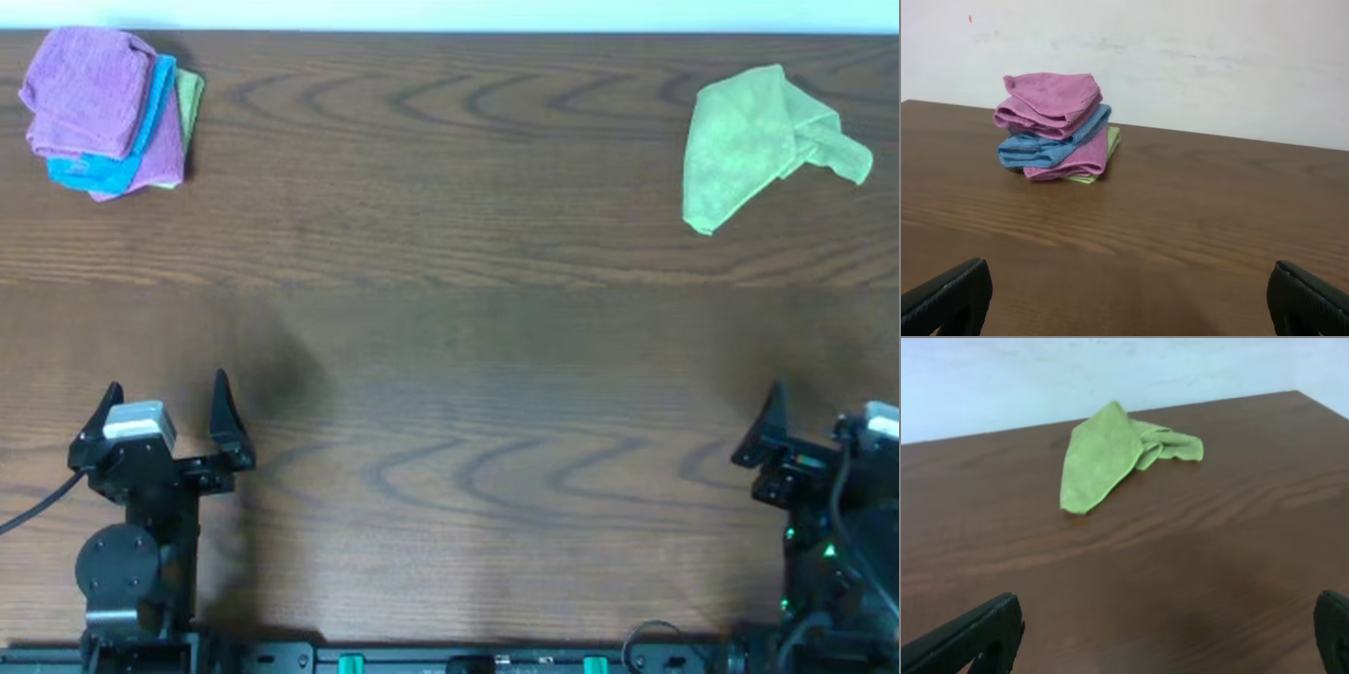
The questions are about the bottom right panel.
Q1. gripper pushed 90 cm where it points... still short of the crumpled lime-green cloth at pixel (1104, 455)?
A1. No

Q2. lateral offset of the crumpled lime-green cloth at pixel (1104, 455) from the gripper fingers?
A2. Left: 88 mm

